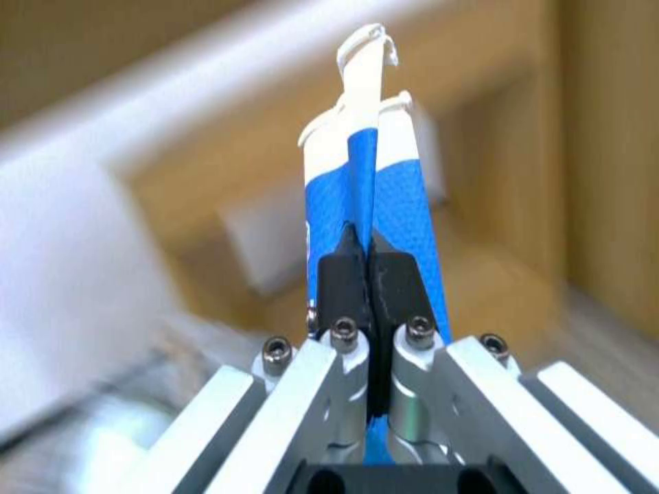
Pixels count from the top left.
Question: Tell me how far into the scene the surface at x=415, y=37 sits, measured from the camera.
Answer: approximately 382 mm

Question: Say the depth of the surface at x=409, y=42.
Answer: approximately 380 mm

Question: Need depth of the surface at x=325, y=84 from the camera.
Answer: approximately 391 mm

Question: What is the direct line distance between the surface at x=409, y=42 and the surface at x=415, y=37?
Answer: approximately 10 mm

